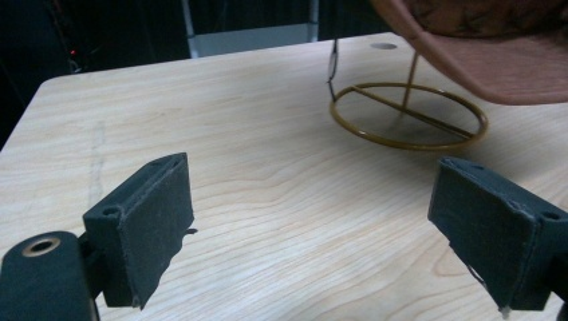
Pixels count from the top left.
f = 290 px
**Question:** Which sits further from the lens, the spot at (465, 209) or the spot at (418, 146)?
**Answer:** The spot at (418, 146)

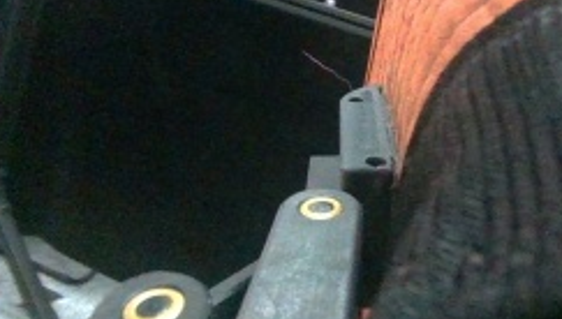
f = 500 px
**Question:** Which sits further from the lens, the spot at (112, 199) or the spot at (12, 38)?
**Answer:** The spot at (112, 199)

